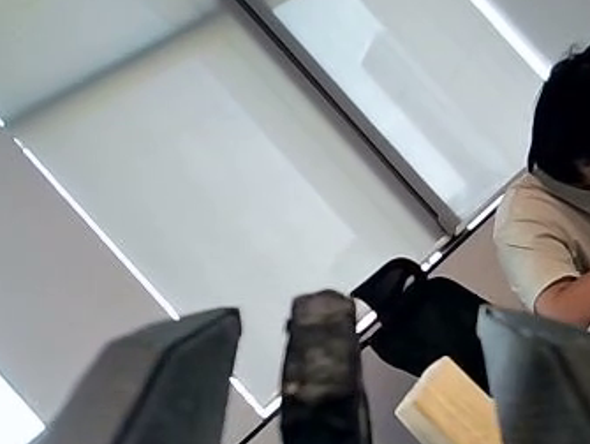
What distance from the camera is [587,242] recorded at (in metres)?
1.02

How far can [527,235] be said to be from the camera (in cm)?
100.4

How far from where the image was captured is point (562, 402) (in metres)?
0.06

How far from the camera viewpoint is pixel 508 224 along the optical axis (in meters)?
1.04

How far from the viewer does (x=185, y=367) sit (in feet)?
0.25

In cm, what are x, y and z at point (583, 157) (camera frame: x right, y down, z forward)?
(53.4, -11.9, 97.7)

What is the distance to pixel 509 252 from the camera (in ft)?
3.35

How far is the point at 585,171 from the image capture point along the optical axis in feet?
3.26

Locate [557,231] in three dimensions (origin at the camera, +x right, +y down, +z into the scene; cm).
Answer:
(51.0, 1.7, 100.8)

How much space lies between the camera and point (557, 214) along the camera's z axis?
103.0cm

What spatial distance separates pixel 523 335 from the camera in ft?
0.25
